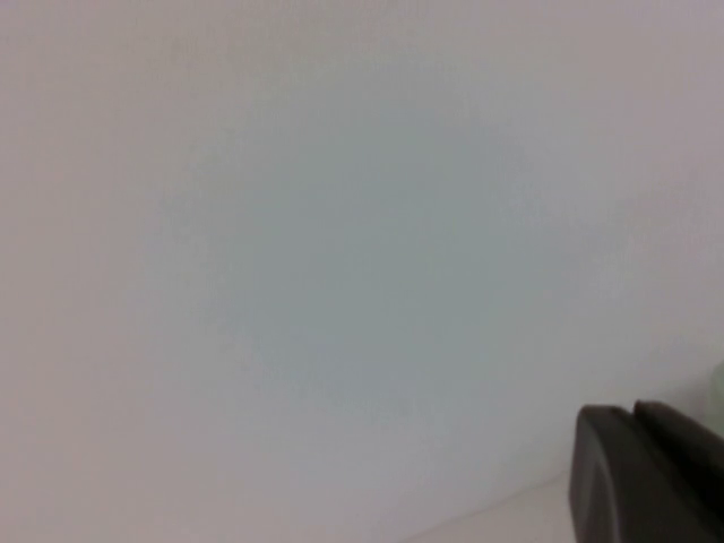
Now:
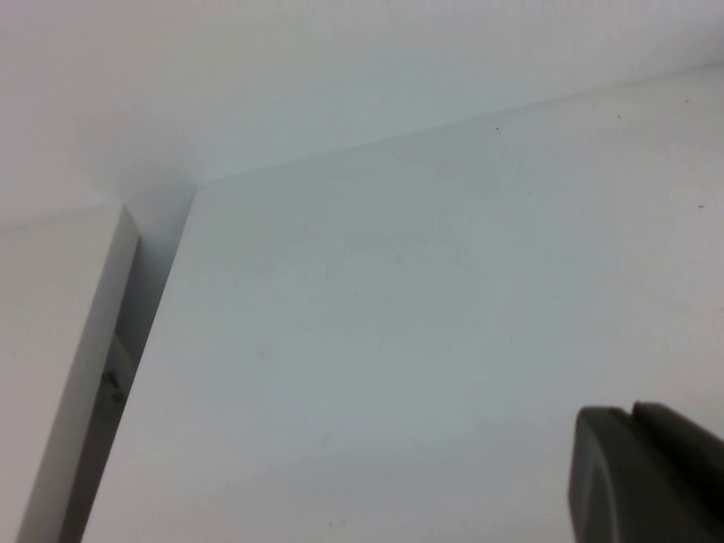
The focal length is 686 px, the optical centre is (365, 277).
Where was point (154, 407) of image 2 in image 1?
out of view
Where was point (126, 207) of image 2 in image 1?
out of view
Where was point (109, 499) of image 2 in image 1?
out of view
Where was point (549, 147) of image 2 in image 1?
out of view
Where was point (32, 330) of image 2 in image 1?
out of view
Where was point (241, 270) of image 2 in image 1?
out of view
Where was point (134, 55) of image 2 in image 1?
out of view
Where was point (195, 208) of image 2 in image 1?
out of view
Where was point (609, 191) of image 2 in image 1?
out of view
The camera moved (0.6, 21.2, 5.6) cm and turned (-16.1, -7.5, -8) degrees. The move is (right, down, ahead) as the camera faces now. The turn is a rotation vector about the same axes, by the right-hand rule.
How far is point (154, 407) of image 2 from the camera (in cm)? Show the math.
In image 1: out of view, so can't triangulate
Depth by eye ≈ 39.2 cm
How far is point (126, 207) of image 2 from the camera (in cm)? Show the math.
In image 1: out of view, so can't triangulate
Depth by eye ≈ 61.0 cm
